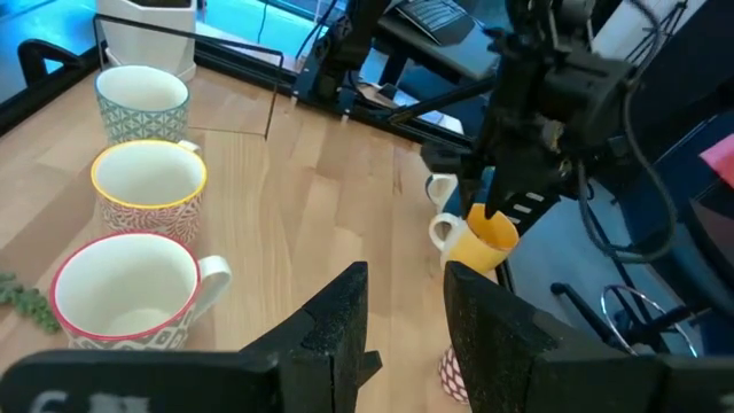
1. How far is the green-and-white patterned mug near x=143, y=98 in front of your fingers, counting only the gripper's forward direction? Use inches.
12.5 inches
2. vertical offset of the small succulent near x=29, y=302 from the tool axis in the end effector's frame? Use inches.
down by 5.6 inches
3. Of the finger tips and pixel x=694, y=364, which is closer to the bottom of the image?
pixel x=694, y=364
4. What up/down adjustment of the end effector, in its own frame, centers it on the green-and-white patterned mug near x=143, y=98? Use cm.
up by 3.4 centimeters
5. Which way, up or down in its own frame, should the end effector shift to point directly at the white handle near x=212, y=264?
down
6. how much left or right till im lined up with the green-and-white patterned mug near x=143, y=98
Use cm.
left by 25.6 centimeters
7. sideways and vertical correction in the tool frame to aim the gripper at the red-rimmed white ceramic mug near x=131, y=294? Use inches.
left by 8.1 inches and down by 4.4 inches
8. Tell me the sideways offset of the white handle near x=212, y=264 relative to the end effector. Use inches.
left by 5.4 inches
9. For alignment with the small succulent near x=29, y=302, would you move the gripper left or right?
left
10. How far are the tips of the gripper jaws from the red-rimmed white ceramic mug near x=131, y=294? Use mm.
284 millimeters
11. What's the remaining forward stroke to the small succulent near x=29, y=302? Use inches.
7.7 inches
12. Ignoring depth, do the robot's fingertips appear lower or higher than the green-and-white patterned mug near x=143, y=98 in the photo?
lower
